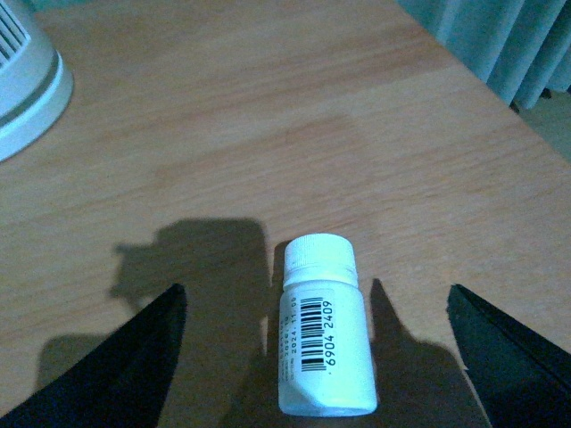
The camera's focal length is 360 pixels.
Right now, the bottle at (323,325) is 0.6 inches from the gripper tips.
